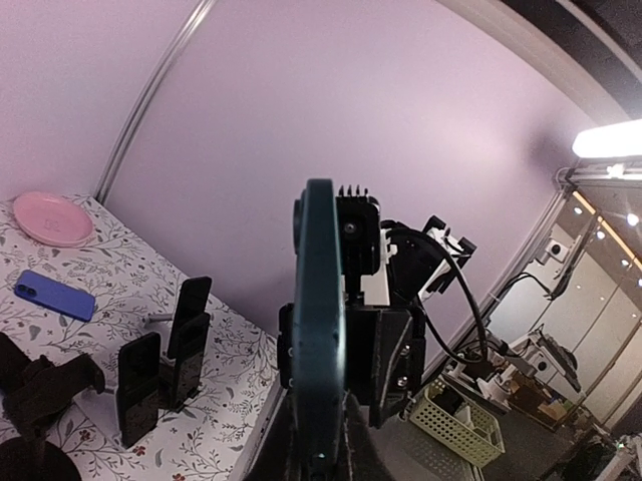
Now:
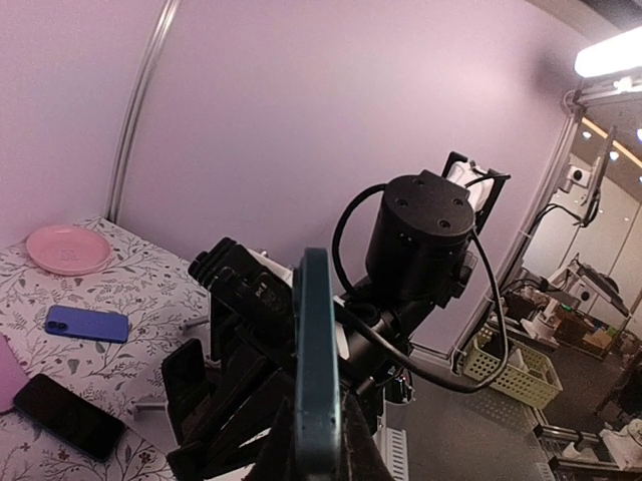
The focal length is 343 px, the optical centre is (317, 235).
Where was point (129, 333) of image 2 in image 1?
[94, 313]
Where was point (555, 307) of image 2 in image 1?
[513, 372]
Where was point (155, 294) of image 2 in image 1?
[126, 282]
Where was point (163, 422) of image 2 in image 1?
[108, 405]
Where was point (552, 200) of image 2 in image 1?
[526, 269]
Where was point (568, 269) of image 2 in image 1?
[529, 337]
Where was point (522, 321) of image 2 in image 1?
[478, 380]
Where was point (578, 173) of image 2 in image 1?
[556, 248]
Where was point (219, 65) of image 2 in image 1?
[235, 76]
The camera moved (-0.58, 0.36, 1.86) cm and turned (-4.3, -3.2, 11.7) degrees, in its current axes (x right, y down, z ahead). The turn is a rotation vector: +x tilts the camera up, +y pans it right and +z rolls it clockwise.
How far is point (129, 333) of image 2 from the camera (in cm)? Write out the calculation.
In image 1: (94, 313)
Lens distortion: too large to triangulate
Depth by eye ≈ 50.8 cm
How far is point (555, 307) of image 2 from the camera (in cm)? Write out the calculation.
In image 1: (513, 372)
Lens distortion: too large to triangulate
Depth by eye ≈ 113.1 cm
